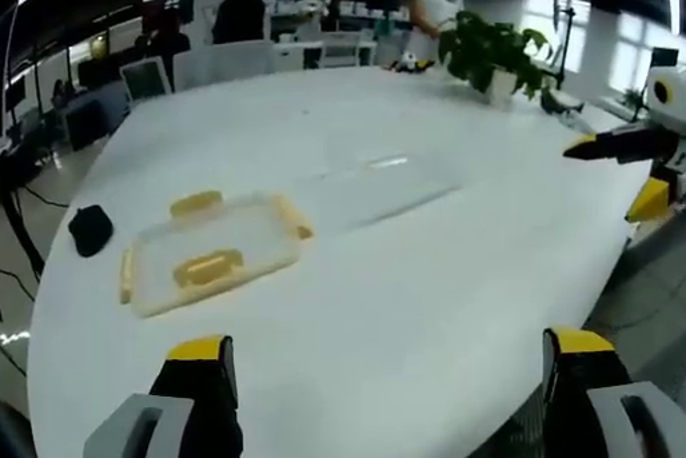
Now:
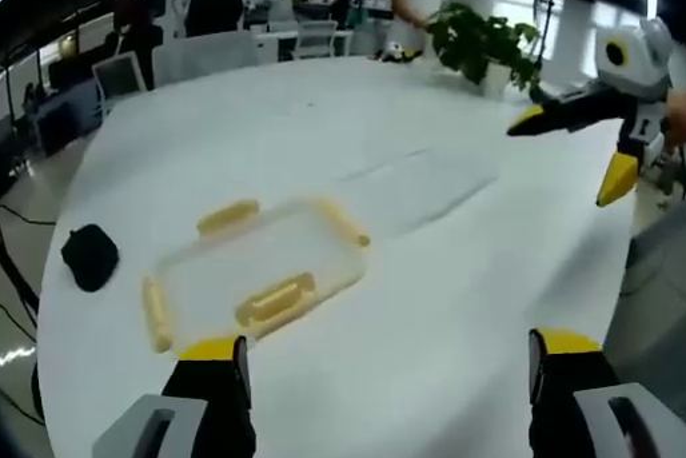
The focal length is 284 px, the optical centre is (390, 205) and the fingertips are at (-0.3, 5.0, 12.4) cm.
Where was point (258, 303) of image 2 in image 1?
[191, 268]
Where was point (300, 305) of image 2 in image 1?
[232, 277]
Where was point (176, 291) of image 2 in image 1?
[145, 258]
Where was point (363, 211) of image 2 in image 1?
[313, 208]
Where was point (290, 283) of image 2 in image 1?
[218, 255]
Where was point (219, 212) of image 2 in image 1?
[188, 199]
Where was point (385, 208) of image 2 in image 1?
[338, 207]
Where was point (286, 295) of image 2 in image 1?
[214, 265]
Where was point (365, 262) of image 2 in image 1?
[300, 251]
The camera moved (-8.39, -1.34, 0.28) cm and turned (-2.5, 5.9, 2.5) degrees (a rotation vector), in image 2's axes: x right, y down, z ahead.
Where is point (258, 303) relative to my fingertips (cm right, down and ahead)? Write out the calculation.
Same point in image 1: (191, 268)
Lens distortion: too large to triangulate
Depth by eye ≈ 15.4 cm
Right of the camera ≈ -8.1 cm
Down from the camera ≈ 6.1 cm
From the fingertips = (right, down, depth) - fingertips = (-8.1, 6.1, 15.4) - (-0.3, 5.0, 12.4) = (-7.8, 1.1, 3.0) cm
Between the fingers? no
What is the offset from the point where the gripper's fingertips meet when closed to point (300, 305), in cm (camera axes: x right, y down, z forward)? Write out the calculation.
Same point in image 1: (232, 277)
Lens distortion: too large to triangulate
Depth by eye ≈ 18.3 cm
Right of the camera ≈ -6.3 cm
Down from the camera ≈ 7.0 cm
From the fingertips = (right, down, depth) - fingertips = (-6.3, 7.0, 18.3) - (-0.3, 5.0, 12.4) = (-6.0, 2.0, 5.9) cm
Between the fingers? no
